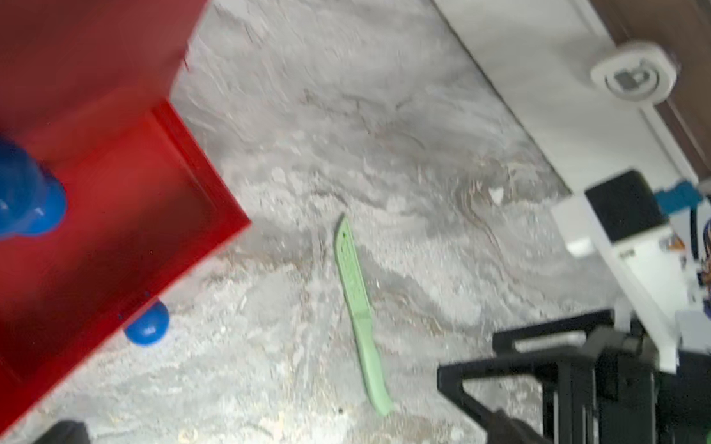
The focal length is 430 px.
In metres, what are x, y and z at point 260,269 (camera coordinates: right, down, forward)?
(-0.082, 0.036, 0.355)

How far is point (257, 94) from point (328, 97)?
0.07 meters

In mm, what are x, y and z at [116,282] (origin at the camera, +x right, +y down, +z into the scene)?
(-179, 42, 298)

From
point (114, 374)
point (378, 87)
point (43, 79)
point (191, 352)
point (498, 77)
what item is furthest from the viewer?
point (498, 77)

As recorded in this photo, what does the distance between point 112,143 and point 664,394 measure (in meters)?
0.37

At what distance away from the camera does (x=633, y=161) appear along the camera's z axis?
443 mm

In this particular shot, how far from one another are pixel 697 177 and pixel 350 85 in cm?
30.8

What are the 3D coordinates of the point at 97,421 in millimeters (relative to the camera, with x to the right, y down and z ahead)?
(-188, 136, 293)

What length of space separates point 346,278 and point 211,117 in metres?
0.18

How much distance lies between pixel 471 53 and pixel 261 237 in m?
0.29

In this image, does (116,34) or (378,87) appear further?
(378,87)

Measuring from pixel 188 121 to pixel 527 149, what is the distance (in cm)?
37.0

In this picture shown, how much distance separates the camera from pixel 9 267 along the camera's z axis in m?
0.26

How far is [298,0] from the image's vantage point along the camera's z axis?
37.4 centimetres

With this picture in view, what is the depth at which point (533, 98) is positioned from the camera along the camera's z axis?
46.1cm

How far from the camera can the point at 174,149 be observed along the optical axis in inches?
12.48

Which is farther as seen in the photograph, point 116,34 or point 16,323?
point 16,323

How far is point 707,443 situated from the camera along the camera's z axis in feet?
0.81

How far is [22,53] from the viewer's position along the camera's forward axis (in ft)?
0.32

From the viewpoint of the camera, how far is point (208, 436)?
33.3 centimetres

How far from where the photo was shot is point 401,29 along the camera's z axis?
42.8 centimetres

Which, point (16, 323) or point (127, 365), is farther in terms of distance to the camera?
point (127, 365)

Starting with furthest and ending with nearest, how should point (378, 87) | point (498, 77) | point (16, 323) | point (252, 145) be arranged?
point (498, 77), point (378, 87), point (252, 145), point (16, 323)
